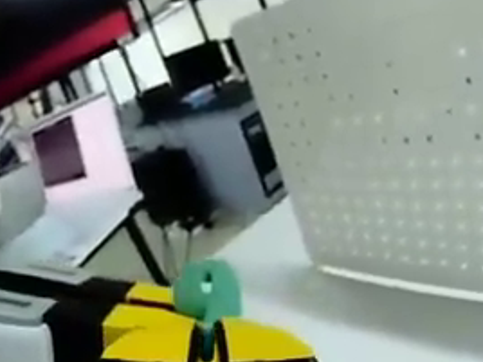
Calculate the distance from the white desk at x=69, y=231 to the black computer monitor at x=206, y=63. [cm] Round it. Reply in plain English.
Roughly 252 centimeters in a straight line.
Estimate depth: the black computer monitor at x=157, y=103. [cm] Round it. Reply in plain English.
That's 312 centimeters.
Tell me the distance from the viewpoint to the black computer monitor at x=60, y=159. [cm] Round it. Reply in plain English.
Maybe 91 centimeters.
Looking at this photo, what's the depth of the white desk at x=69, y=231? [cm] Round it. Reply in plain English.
It's roughly 77 centimeters from the lens.
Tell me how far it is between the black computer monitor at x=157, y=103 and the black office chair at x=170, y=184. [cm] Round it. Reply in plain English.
73 centimeters
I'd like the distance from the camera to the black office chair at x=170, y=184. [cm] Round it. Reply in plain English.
278 centimeters.
